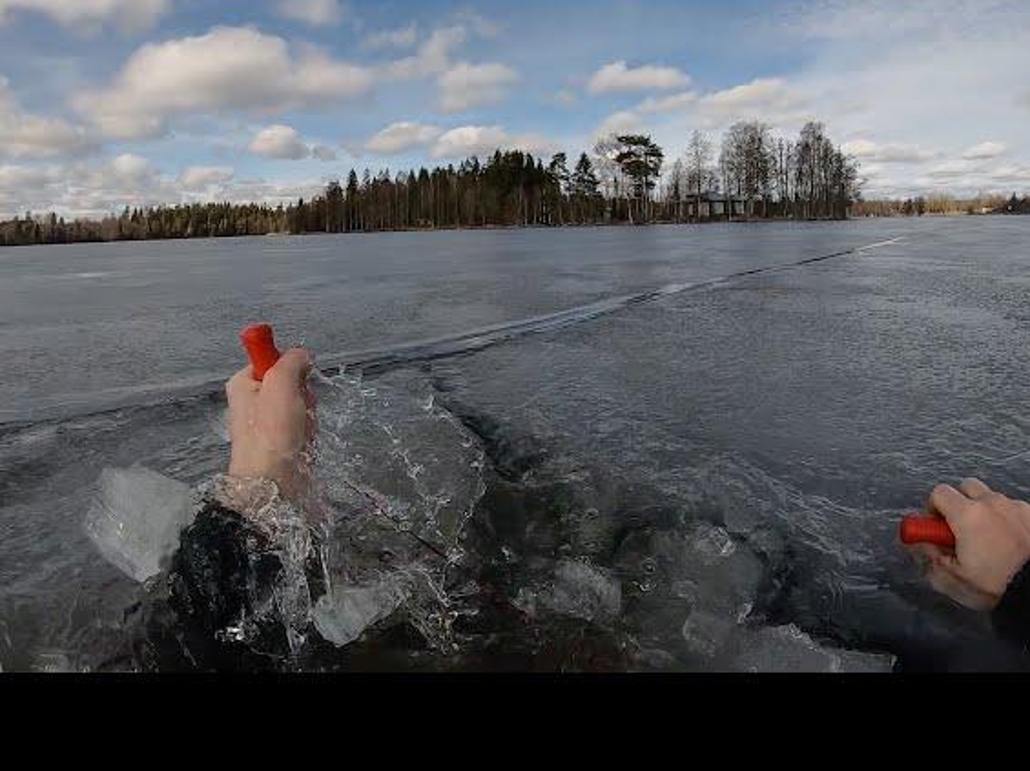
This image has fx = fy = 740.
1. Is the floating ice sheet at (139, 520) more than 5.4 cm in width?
Yep.
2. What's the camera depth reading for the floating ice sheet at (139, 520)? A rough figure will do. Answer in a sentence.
The range from the camera to the floating ice sheet at (139, 520) is 77 cm.
